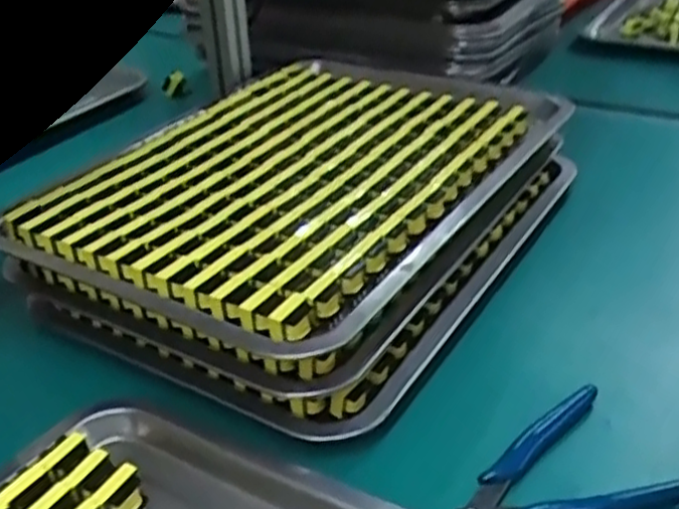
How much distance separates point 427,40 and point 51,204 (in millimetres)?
403

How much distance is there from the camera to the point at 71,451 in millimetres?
383

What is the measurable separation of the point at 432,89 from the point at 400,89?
28 millimetres

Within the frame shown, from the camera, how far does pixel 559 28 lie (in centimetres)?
90.7

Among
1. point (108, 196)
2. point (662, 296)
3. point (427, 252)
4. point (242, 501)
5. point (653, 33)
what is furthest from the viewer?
point (662, 296)

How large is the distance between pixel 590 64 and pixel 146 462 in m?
0.737

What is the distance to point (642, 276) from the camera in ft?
3.708

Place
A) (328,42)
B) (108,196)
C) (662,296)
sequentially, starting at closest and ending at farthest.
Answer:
(108,196) < (328,42) < (662,296)

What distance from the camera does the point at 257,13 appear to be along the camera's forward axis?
2.508 feet

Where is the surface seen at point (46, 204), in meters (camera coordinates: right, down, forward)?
(-0.198, -0.034, 0.502)

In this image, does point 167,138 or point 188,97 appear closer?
point 167,138

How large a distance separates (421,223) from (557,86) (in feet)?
1.956

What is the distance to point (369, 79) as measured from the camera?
67.6cm

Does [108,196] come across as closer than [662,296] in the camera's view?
Yes

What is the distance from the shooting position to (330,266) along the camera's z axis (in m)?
0.418

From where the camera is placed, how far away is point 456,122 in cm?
58.3

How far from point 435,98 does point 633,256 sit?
591mm

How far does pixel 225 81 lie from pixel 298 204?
0.903 ft

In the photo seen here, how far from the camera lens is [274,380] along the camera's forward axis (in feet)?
1.303

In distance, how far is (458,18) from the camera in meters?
0.726

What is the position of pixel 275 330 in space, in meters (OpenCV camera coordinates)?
(-0.033, 0.039, 0.378)

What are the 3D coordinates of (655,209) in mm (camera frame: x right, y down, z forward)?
(406, -58, 946)

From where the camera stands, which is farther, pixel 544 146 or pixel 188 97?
pixel 188 97
